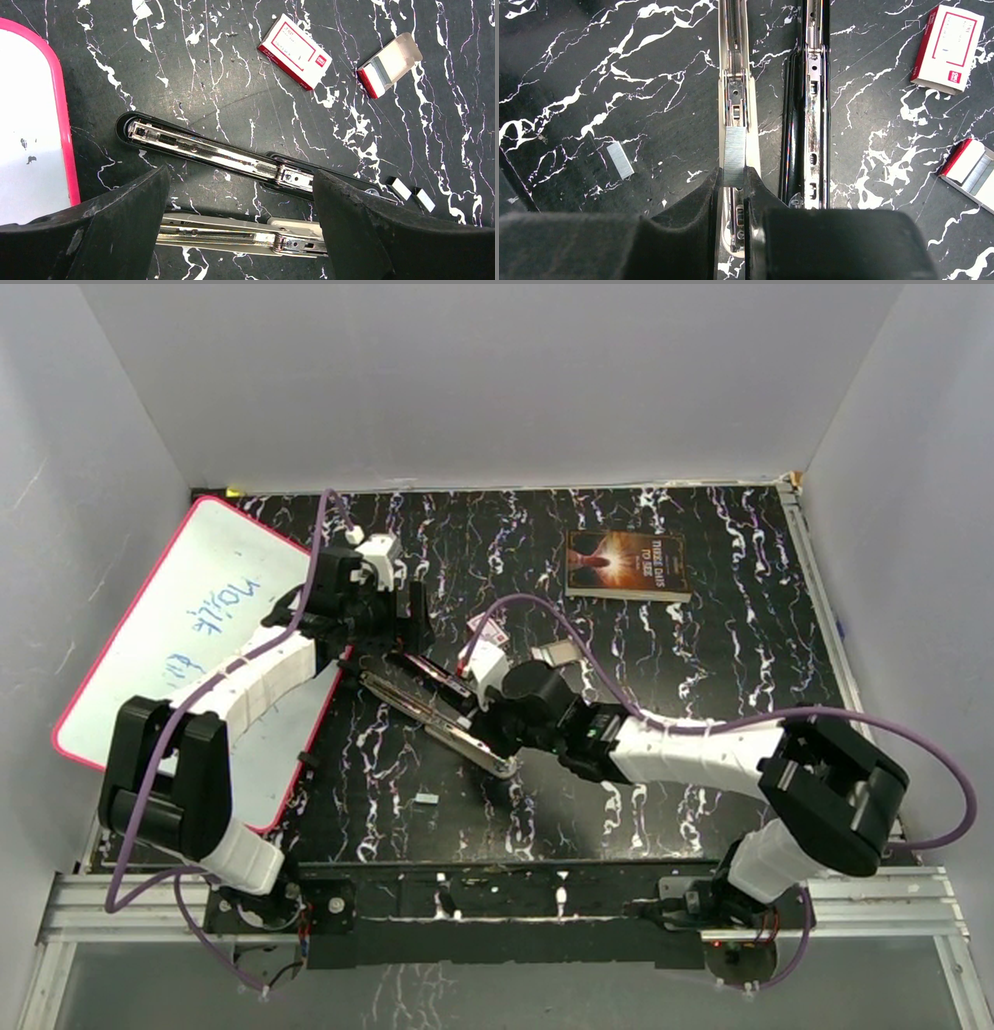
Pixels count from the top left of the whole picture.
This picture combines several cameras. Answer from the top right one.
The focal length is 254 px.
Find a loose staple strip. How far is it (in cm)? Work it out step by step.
Location: (619, 159)
Opposite edges: (612, 142), (628, 177)
Size in the image = √((628 - 612)² + (177 - 142)²) = 38 px
True size ≈ 3.3 cm
Distance from the camera = focal length × true size / size in the image = 254 × 3.3 / 38 = 22.1 cm
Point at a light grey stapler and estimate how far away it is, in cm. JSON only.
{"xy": [733, 70], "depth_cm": 20.3}
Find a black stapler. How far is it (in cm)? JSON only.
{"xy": [809, 116], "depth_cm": 19.2}
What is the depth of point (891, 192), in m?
0.212
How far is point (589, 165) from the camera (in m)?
0.225
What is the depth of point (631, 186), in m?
0.222
